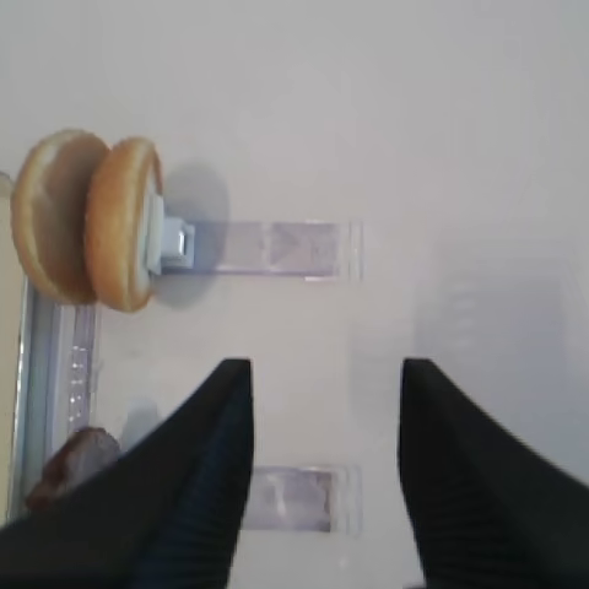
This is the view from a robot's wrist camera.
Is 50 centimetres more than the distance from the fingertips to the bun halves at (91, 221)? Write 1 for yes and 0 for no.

1

